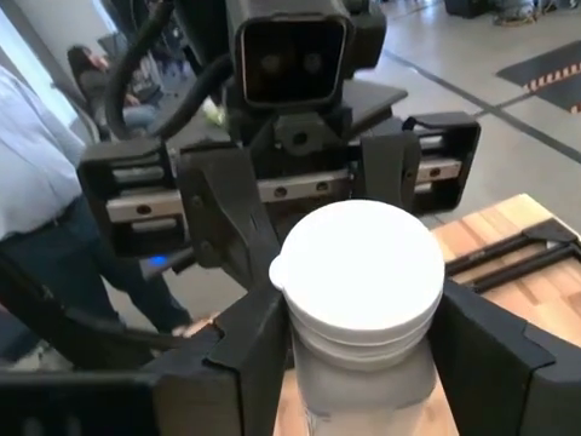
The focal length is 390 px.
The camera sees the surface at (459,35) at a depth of 428.5 centimetres.
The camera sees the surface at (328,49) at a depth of 16.3 centimetres.
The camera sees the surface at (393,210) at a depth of 9.9 centimetres.
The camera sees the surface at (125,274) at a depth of 162.3 centimetres.
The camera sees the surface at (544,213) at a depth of 68.1 centimetres.
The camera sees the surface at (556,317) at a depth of 53.4 centimetres.
